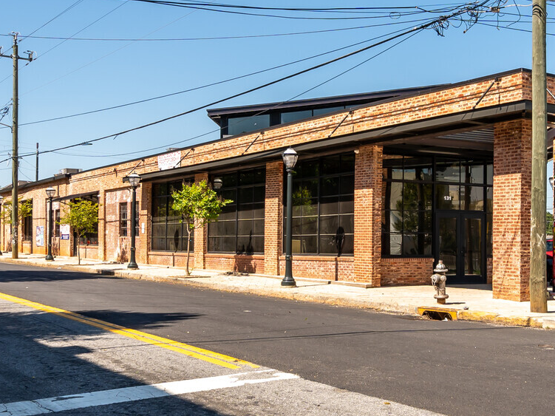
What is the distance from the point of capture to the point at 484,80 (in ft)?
50.2

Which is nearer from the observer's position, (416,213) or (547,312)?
(547,312)

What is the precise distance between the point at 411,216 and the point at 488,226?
10.2 ft

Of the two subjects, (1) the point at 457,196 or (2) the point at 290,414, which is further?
(1) the point at 457,196

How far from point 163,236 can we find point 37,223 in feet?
67.9

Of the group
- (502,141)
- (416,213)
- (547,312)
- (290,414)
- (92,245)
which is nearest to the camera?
(290,414)

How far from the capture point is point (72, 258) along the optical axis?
3920cm

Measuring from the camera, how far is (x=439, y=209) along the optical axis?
20.0 m

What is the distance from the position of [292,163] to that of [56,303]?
820 centimetres

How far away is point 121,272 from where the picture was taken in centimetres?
2658

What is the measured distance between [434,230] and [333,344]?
37.9ft

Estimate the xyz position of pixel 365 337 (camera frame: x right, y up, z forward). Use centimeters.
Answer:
(141, -208, 993)

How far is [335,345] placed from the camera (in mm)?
9121

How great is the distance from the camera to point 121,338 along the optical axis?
31.3 feet

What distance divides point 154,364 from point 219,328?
10.4 feet

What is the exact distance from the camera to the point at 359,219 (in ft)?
63.2

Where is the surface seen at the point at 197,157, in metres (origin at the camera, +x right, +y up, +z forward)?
(-3.58, 2.28, 27.78)

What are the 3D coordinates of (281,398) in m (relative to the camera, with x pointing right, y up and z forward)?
(0.04, -1.87, 6.05)

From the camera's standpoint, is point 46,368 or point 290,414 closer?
point 290,414

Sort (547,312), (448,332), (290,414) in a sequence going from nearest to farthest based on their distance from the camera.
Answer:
(290,414)
(448,332)
(547,312)

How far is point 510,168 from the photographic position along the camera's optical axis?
15.0 m

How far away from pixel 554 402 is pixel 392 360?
7.70 feet

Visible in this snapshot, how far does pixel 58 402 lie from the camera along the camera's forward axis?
5955 mm
